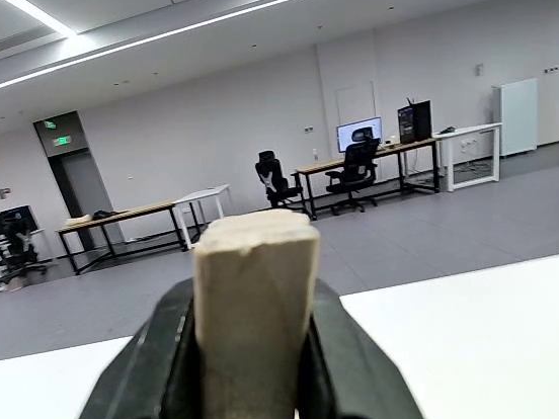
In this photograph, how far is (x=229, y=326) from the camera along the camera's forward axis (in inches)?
2.31

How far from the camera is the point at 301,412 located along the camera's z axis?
0.064 metres

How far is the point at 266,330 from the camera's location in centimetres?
6.0

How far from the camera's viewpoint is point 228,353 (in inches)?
2.34

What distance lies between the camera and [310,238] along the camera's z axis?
6.0 centimetres

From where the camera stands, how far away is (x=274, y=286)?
59 millimetres

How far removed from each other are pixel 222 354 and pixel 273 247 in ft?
0.082

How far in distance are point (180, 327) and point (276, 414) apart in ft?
0.097

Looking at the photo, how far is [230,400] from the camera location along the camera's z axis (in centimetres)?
6.2

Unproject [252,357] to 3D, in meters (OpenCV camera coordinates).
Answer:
(-0.006, 0.031, 0.060)

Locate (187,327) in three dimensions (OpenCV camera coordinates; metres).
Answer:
(-0.019, 0.025, 0.061)

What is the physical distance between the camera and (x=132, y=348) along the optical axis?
0.190 feet

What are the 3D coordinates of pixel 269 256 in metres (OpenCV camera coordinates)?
(-0.002, 0.009, 0.058)

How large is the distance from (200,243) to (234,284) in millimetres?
12

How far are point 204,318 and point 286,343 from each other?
0.058ft

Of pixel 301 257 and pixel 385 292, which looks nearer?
pixel 301 257

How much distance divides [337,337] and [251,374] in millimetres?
20

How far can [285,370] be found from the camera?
62 millimetres

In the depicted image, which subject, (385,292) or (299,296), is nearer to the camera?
(299,296)

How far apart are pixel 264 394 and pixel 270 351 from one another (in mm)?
11
